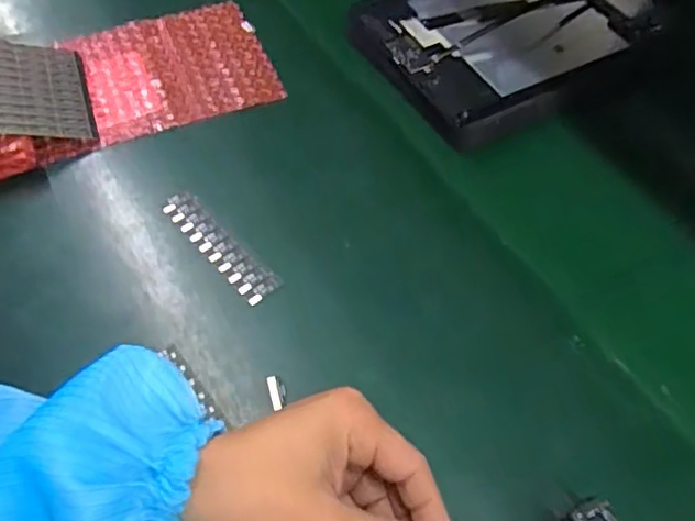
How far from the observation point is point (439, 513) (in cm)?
27.9

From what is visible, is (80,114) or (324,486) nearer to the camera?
(324,486)

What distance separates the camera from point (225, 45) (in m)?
0.507

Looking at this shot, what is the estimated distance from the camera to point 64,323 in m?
0.381

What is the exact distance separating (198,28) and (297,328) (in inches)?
10.74

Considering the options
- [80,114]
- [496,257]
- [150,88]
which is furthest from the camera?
[80,114]

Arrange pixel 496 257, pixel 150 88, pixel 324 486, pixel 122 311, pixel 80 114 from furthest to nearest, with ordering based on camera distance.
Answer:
pixel 80 114, pixel 150 88, pixel 496 257, pixel 122 311, pixel 324 486

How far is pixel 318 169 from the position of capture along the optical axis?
449 mm

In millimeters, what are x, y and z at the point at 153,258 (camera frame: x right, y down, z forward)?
(-118, -1, 404)

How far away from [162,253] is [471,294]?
0.629ft

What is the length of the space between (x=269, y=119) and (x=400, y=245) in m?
0.132

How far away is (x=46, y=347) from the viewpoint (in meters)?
0.375

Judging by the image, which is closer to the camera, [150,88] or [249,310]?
[249,310]

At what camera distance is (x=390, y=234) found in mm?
430

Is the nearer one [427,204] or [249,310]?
[249,310]

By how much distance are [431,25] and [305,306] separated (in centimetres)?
25.6

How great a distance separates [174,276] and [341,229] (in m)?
0.109

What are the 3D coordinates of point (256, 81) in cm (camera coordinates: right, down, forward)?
(-6.6, -13.1, 48.5)

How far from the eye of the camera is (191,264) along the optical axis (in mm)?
404

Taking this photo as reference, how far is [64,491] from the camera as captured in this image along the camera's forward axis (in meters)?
0.243

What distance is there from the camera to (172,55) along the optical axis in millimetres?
497

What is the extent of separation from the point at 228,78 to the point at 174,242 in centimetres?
14.3

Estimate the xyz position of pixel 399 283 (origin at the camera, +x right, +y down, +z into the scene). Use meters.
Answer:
(0.032, 0.014, 0.413)
